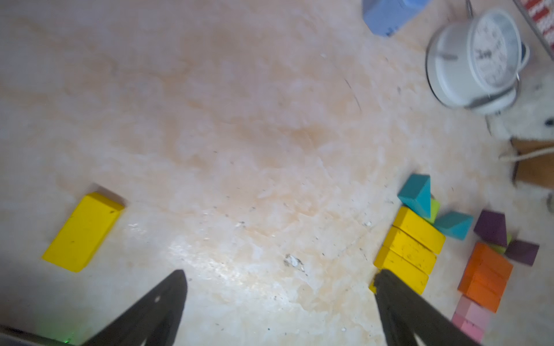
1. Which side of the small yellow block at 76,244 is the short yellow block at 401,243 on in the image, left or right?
right
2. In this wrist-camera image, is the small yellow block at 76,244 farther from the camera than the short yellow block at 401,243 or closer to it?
closer
